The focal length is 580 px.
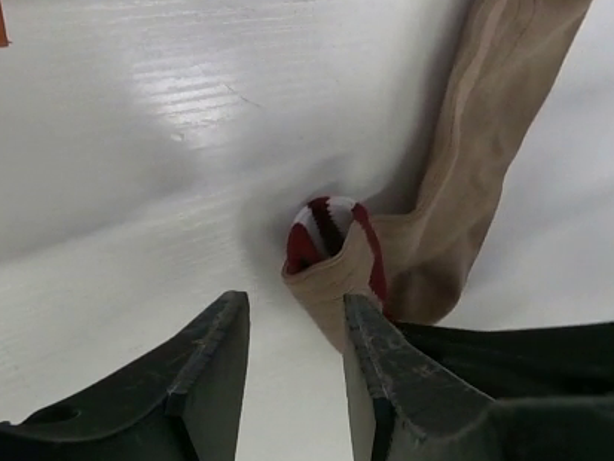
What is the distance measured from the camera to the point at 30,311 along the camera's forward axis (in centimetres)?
16.7

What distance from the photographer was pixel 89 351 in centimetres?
18.3

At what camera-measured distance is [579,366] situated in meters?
0.17

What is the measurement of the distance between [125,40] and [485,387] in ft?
0.49

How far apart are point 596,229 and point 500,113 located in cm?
13.1

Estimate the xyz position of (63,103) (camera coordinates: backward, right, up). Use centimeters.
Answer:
(-14.6, -6.1, 3.2)

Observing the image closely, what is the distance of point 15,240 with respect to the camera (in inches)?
6.12

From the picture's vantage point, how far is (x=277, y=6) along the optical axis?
0.538 ft

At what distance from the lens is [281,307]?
8.57 inches

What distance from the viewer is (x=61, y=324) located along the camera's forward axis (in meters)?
0.17

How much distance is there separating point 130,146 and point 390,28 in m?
0.09

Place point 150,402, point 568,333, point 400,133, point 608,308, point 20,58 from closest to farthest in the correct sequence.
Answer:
point 150,402 → point 20,58 → point 568,333 → point 400,133 → point 608,308

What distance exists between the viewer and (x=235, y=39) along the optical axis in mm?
162

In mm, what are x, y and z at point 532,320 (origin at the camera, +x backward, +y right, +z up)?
(-323, 127, -51)

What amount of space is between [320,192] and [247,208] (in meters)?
0.03

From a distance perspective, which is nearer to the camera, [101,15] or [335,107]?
[101,15]

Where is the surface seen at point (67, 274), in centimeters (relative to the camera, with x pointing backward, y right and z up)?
(-16.7, -6.9, -1.3)

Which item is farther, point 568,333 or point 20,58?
point 568,333

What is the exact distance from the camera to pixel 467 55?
7.75 inches

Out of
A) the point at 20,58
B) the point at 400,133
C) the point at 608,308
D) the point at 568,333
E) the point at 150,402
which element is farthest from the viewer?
the point at 608,308

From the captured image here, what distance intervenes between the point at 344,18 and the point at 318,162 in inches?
1.83

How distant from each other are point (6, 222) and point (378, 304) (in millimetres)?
125

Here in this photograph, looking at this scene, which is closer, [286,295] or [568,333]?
[568,333]
